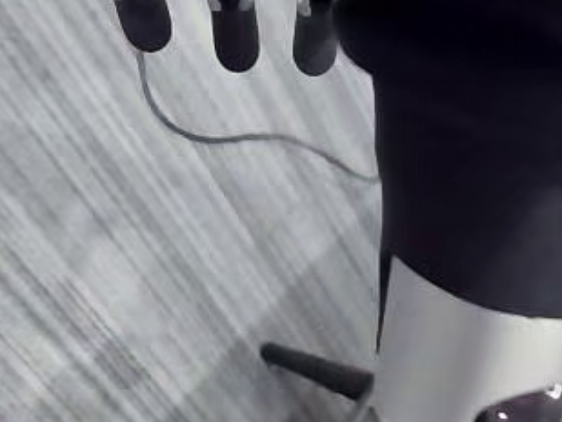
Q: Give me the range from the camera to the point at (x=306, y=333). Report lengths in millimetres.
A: 820 mm
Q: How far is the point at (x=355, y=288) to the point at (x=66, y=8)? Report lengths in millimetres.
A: 553 mm
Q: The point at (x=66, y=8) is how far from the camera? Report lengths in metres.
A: 0.595 m
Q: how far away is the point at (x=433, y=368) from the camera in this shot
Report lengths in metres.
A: 0.079 m
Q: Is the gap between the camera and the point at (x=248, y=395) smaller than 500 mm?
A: No
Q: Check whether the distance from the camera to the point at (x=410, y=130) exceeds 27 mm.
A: Yes
